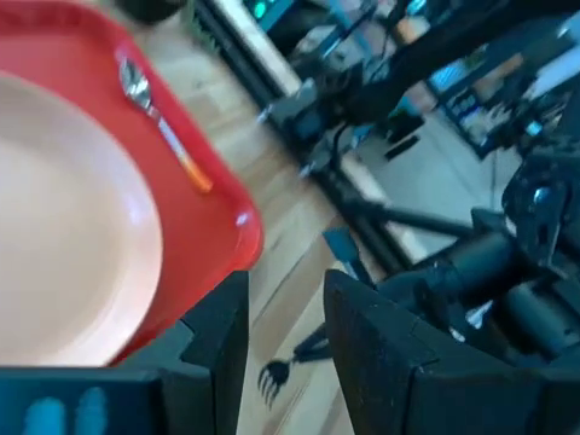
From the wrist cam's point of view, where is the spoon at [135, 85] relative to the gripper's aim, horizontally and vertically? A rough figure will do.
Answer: Correction is 15 centimeters to the left and 5 centimeters up.
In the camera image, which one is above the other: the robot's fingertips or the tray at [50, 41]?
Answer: The tray at [50, 41] appears above the robot's fingertips in the camera image.
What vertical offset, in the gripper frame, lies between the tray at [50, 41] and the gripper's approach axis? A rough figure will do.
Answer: Jog 9 centimeters up.
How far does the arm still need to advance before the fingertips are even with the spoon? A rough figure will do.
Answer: Still 37 centimeters.
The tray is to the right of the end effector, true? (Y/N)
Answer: N.
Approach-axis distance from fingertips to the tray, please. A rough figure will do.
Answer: Around 35 centimeters forward.
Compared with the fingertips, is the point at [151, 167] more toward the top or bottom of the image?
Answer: The point at [151, 167] is closer to the top edge than the fingertips.
